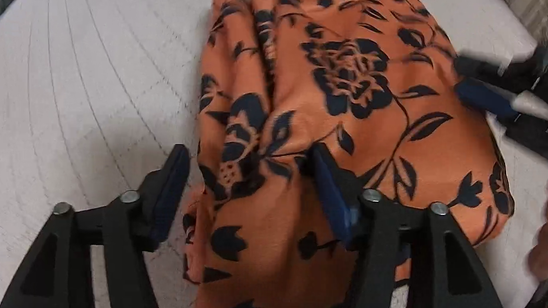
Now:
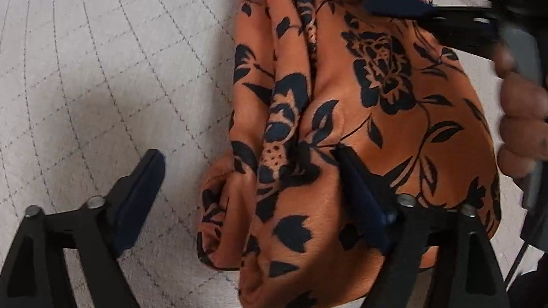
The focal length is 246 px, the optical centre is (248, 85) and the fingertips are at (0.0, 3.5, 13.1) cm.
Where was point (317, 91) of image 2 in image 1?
[275, 106]
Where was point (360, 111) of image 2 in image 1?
[326, 119]
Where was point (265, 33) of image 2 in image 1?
[227, 60]
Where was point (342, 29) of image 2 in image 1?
[301, 41]
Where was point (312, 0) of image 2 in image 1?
[272, 18]
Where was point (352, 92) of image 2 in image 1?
[313, 101]
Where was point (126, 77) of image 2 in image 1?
[115, 121]
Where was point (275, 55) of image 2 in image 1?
[233, 79]
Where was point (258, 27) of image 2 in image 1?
[222, 55]
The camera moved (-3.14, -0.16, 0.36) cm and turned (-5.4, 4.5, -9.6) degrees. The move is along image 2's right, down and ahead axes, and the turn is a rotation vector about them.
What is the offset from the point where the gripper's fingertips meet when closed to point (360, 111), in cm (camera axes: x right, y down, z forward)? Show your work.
Match in image 1: (326, 119)
Lens distortion: too large to triangulate
Estimated depth: about 11.3 cm
Right of the camera: about 5.6 cm
Down from the camera: about 1.3 cm
Offset = (right, down, depth) - fingertips = (5.6, 1.3, 11.3) - (0.0, 3.5, 13.1) = (5.6, -2.2, -1.8) cm
If I closed now, would that point be between the fingertips? no
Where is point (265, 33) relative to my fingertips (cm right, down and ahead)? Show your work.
Match in image 1: (227, 60)
Lens distortion: small
Corrected for the turn = (227, 60) rotated by (5.4, -4.5, 9.6) degrees = (214, 31)
Shift in x = 214 - 265 = -51 px
Pixels from centre = 214 - 248 = -34 px
Depth = (focal length * move right - pixels from centre * move ahead) / shift = (246 * (-3.14) - (-34) * 0.36) / (-51) = (-772.44 - (-12.24)) / (-51) = -760.2 / (-51) = 14.9 cm
Right of the camera = (x - centre x) * depth / focal length = (265 - 248) * 14.9 / 246 = 1.0 cm
Down from the camera = (y - centre y) * depth / focal length = (33 - 85) * 14.9 / 246 = -3.1 cm
Offset = (right, down, depth) - fingertips = (1.0, -3.1, 14.9) - (0.0, 3.5, 13.1) = (1.0, -6.6, 1.8) cm
If I closed now, would that point be between the fingertips? no
